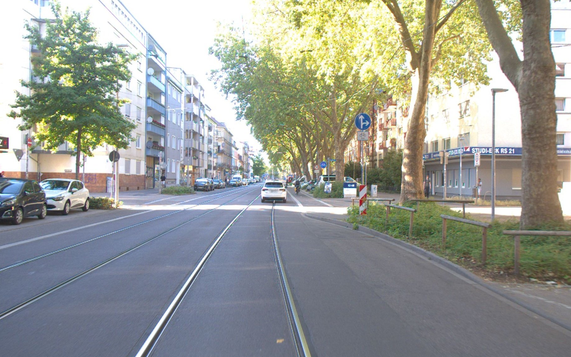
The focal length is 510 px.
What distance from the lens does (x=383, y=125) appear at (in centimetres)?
7762

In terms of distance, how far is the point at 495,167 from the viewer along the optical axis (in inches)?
728

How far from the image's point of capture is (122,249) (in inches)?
440

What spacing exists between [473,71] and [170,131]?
167 feet

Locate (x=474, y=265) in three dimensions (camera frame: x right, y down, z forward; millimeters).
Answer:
(3516, 1545, 9452)

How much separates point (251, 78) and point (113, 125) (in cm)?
1844

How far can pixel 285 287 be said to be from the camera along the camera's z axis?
7432 millimetres

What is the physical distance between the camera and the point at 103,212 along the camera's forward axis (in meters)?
24.1

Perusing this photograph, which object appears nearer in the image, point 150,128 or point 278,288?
point 278,288

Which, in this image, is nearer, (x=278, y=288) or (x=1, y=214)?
(x=278, y=288)

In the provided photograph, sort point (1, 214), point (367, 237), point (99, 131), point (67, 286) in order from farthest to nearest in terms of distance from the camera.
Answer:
point (99, 131) → point (1, 214) → point (367, 237) → point (67, 286)

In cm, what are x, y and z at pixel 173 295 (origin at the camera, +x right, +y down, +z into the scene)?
(-149, 148, 676)

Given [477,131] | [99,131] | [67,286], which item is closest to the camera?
[67,286]

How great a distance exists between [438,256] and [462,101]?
128 feet

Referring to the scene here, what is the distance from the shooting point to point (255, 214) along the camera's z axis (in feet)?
74.1

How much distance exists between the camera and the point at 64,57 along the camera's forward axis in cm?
2546

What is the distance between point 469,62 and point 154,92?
46.5 metres

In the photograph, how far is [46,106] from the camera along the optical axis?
26.0m

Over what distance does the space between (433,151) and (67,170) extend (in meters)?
34.2

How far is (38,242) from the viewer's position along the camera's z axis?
41.1 ft

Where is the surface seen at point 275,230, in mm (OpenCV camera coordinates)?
(-293, 1508, 15553)

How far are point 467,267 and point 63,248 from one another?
8393mm

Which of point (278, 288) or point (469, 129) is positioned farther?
point (469, 129)
